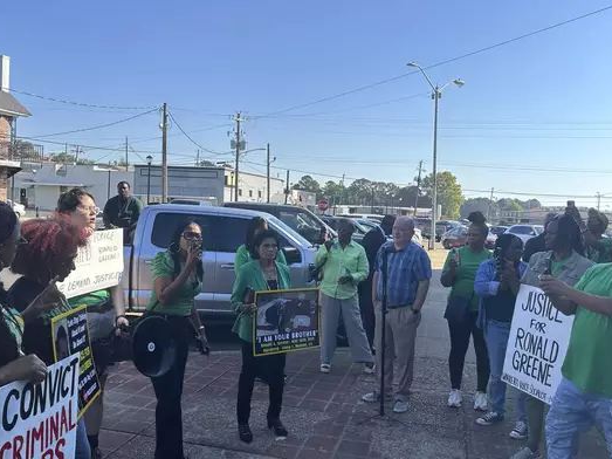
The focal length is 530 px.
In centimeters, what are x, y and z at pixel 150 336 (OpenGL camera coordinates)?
(-105, -73, -361)

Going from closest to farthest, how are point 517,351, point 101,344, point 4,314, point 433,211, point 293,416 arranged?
point 4,314 < point 101,344 < point 517,351 < point 293,416 < point 433,211

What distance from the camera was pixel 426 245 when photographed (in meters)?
38.1

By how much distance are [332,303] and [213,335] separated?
266cm

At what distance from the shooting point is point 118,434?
4.42 meters

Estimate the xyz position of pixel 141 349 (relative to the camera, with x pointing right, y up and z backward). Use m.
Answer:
(-1.10, -0.80, -3.55)

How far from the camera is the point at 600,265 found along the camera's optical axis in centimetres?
327

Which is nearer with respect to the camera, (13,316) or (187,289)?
(13,316)

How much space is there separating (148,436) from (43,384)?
7.65 feet

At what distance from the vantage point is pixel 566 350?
11.5 feet

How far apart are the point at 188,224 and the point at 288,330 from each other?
4.44 feet

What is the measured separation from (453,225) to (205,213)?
128 ft

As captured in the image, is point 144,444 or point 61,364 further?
point 144,444

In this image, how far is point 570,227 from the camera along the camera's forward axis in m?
4.12

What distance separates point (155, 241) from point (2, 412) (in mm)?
5711

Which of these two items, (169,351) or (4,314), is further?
(169,351)

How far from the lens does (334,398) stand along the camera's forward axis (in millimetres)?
5468

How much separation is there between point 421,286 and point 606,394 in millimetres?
2313

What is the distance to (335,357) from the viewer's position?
23.4 ft

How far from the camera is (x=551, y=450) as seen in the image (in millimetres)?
3153

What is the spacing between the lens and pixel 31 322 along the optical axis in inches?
101

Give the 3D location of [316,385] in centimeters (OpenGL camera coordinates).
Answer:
(12, -173, -588)

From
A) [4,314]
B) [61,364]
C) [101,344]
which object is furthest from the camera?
[101,344]
